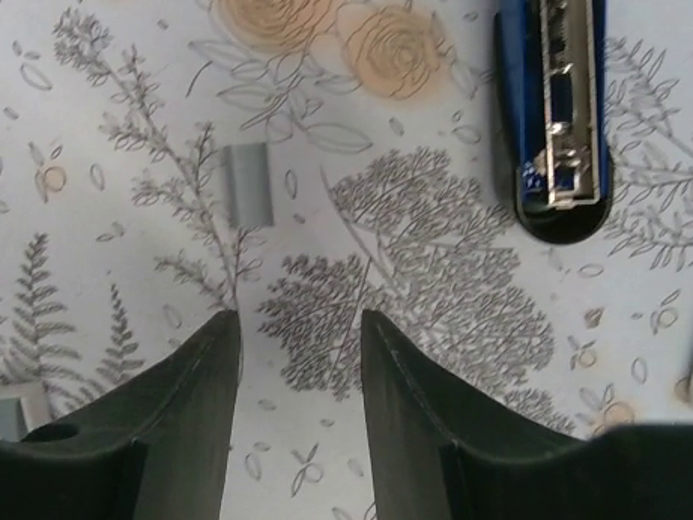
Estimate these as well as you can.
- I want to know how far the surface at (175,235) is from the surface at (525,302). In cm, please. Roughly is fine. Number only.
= 12
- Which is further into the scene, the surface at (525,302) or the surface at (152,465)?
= surface at (525,302)
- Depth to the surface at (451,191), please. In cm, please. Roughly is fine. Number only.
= 19
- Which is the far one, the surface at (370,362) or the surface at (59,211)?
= surface at (59,211)
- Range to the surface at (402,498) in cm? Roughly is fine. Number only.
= 9
